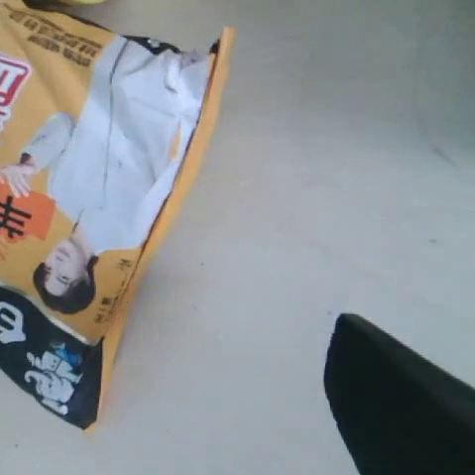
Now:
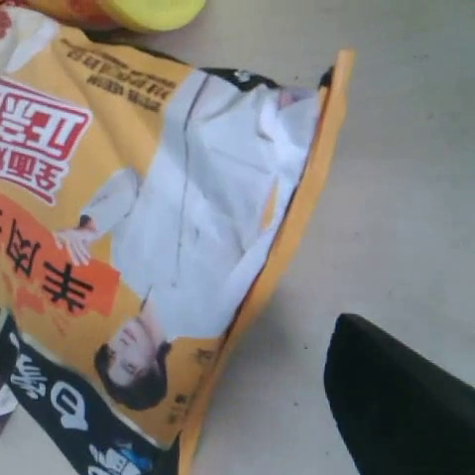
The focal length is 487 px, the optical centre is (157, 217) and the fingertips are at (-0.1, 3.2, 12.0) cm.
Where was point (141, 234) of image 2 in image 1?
[74, 167]
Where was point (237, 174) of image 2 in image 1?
[151, 117]
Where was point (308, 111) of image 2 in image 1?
[202, 71]
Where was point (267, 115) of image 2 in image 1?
[172, 73]
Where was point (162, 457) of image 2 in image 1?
[90, 352]
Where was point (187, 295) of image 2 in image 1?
[112, 215]
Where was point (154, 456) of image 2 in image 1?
[83, 352]
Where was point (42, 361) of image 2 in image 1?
out of view
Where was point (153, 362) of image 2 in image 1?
[84, 273]
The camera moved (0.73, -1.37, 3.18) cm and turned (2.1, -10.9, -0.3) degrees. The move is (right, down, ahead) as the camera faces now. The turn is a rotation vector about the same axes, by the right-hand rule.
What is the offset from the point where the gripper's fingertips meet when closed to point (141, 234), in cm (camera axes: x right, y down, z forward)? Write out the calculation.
Same point in image 1: (74, 167)
Lens distortion: small
Without the rotation = (74, 167) rotated by (-2.1, 10.9, 0.3) degrees = (168, 185)
Disparity in y = 185 - 234 = -49 px
Pixels from centre = 185 - 217 = -32 px
Depth = (focal length × move down - pixels from centre × move ahead) / disparity = (487 × (-1.37) - (-32) × 3.18) / (-49) = (-667.19 - (-101.76)) / (-49) = -565.43 / (-49) = 11.5 cm
Right of the camera = (x - centre x) × depth / focal length = (141 - 157) × 11.5 / 487 = -0.4 cm
Down from the camera = (y - centre y) × depth / focal length = (234 - 217) × 11.5 / 487 = 0.4 cm
Offset = (right, down, depth) - fingertips = (-0.4, 0.4, 11.5) - (-0.1, 3.2, 12.0) = (-0.3, -2.8, -0.5) cm
Is that point where the fingertips would close? no
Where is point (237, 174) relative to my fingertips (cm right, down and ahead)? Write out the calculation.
Same point in image 1: (151, 117)
Lens distortion: small
Without the rotation = (151, 117) rotated by (-2.1, 10.9, 0.3) degrees = (245, 134)
Disparity in y = 134 - 174 = -40 px
Pixels from centre = 134 - 217 = -83 px
Depth = (focal length × move down - pixels from centre × move ahead) / disparity = (487 × (-1.37) - (-83) × 3.18) / (-40) = (-667.19 - (-263.94)) / (-40) = -403.25 / (-40) = 10.1 cm
Right of the camera = (x - centre x) × depth / focal length = (237 - 157) × 10.1 / 487 = 1.7 cm
Down from the camera = (y - centre y) × depth / focal length = (174 - 217) × 10.1 / 487 = -0.9 cm
Offset = (right, down, depth) - fingertips = (1.7, -0.9, 10.1) - (-0.1, 3.2, 12.0) = (1.8, -4.1, -1.9) cm
Is that point where the fingertips would close? no
